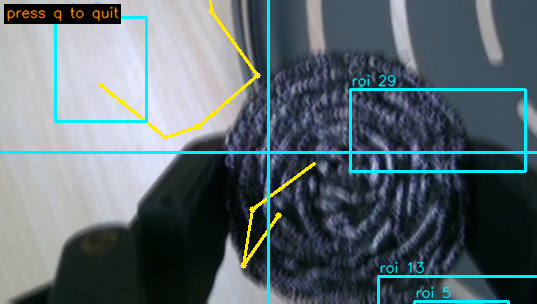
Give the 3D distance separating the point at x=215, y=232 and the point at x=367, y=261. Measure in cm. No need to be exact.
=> Approx. 3 centimetres.
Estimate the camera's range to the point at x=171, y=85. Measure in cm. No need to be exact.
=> Approx. 20 centimetres.
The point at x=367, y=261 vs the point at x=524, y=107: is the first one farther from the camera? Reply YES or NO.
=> NO.
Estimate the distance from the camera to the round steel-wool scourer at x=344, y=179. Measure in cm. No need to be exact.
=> Approx. 7 centimetres.
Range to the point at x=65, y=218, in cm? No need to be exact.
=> Approx. 21 centimetres.
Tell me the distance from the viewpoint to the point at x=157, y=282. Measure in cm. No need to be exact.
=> Approx. 7 centimetres.
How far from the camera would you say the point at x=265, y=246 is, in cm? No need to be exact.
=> Approx. 7 centimetres.
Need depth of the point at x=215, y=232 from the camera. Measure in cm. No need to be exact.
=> Approx. 8 centimetres.
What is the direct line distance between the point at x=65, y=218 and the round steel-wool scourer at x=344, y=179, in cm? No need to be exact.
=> Approx. 18 centimetres.
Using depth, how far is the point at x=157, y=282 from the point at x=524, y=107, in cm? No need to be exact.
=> Approx. 18 centimetres.
